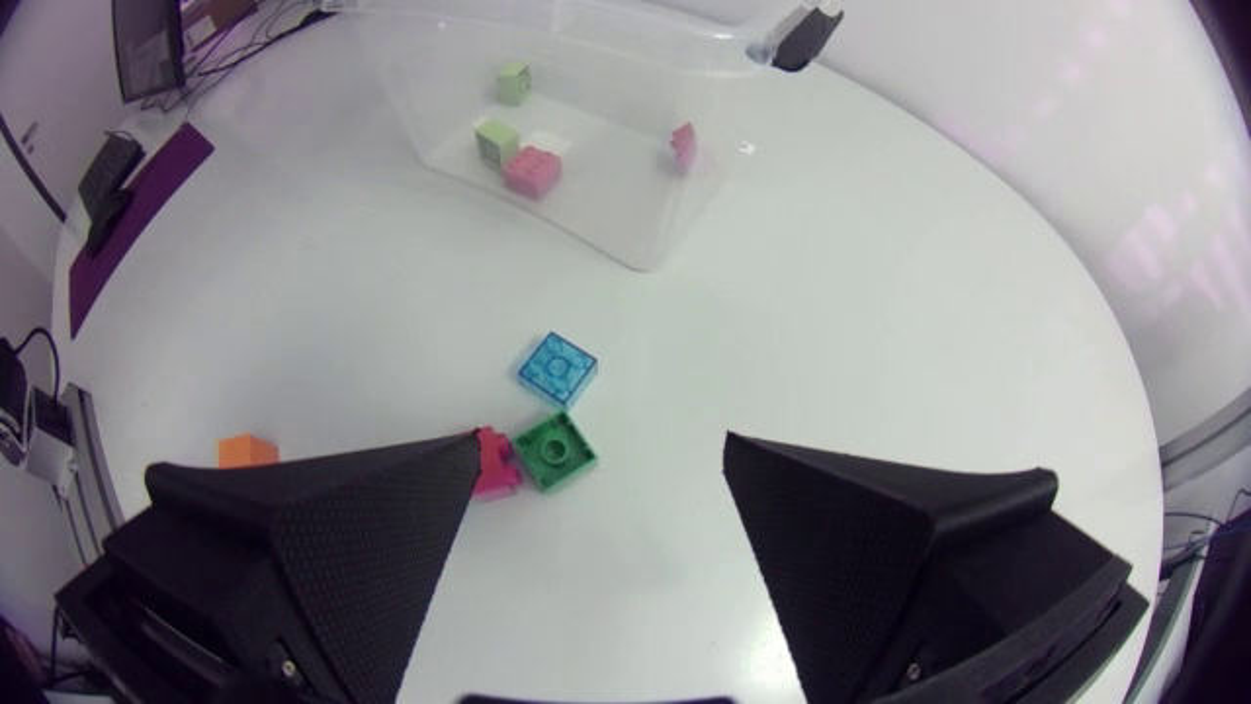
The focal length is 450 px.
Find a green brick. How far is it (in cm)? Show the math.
Position in the image: (558, 456)
Endpoints: (537, 425), (571, 478)
Size in the image = sqrt((571 - 537)^2 + (478 - 425)^2) = 63 px
Real size ≈ 3.2 cm
Distance = focal length * real size / size in the image = 450 * 3.2 / 63 = 22.9 cm
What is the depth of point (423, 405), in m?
0.243
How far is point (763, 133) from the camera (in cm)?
36.9
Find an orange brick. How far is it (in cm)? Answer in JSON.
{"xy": [245, 450], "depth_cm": 19.1}
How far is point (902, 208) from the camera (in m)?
0.334
